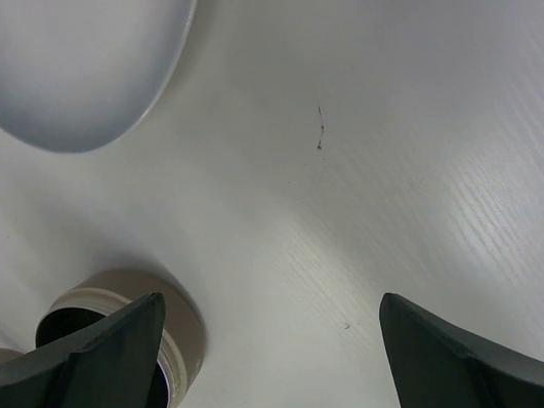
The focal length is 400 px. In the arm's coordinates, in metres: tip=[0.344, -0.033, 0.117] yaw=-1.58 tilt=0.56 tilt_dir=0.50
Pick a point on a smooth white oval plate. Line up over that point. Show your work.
Smooth white oval plate: at (65, 74)
Spot straight below the gripper: (325, 217)
Error right in the image ≈ -0.161 m
Error up in the image ≈ 0.085 m
Image right, in the arm's axes = (cos(yaw), sin(yaw)) = (cos(-1.58), sin(-1.58)) = (-0.009, -1.000)
Image up, in the arm's axes = (-sin(yaw), cos(yaw)) = (1.000, -0.009)
Move = error right × image right + error up × image up = -0.161 × (-0.009, -1.000) + 0.085 × (1.000, -0.009) = (0.086, 0.160) m
New position = tip + move = (0.344, -0.033) + (0.086, 0.160) = (0.430, 0.127) m
Length of the move = √(0.086² + 0.160²) = 0.182 m
Lined up already (within 0.02 m)? 0.182 ≥ 0.02, so no
